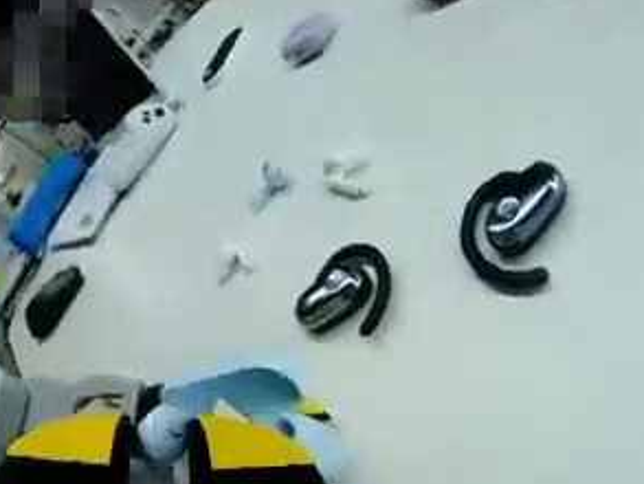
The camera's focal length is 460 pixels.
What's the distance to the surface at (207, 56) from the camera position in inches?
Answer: 28.9
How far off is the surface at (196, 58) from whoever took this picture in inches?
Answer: 31.6
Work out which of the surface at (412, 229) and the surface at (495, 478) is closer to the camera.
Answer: surface at (495, 478)
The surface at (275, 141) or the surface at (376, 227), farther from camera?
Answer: surface at (275, 141)
